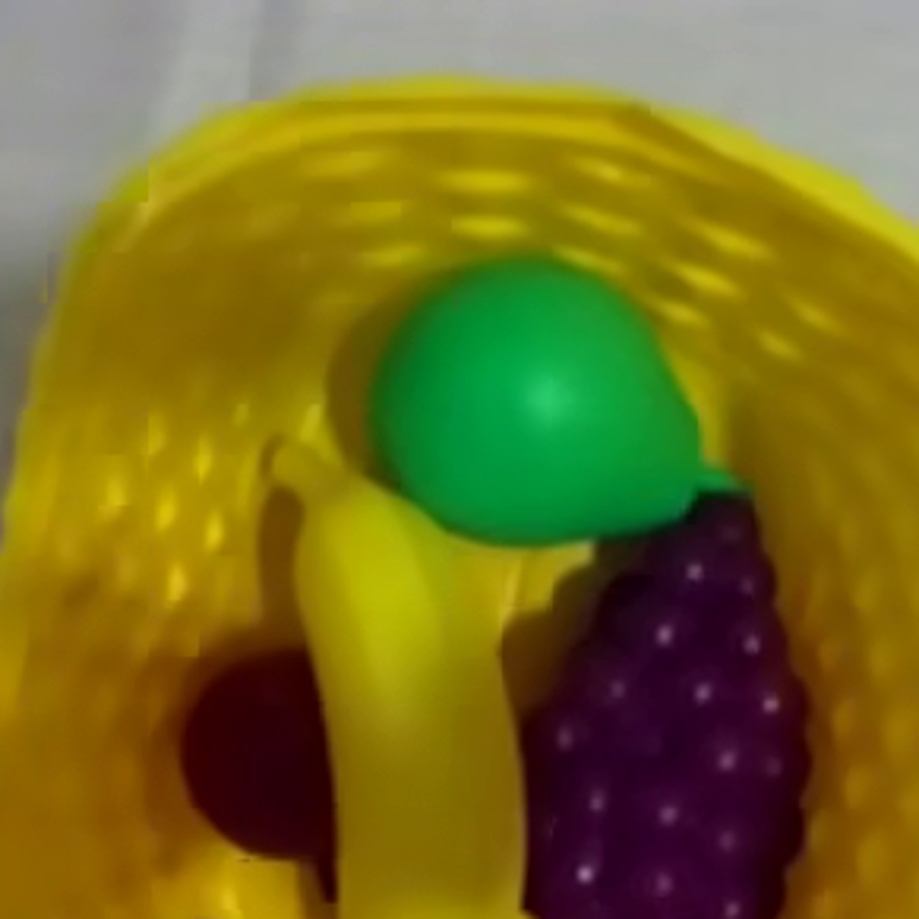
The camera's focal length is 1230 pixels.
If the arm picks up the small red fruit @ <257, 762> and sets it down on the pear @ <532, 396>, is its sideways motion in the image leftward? no
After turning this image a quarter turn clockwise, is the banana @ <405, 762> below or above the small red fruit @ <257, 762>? below
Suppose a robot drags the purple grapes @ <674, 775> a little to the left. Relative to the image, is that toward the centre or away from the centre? toward the centre
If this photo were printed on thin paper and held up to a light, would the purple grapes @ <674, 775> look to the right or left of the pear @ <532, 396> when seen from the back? left
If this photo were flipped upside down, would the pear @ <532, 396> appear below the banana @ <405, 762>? yes
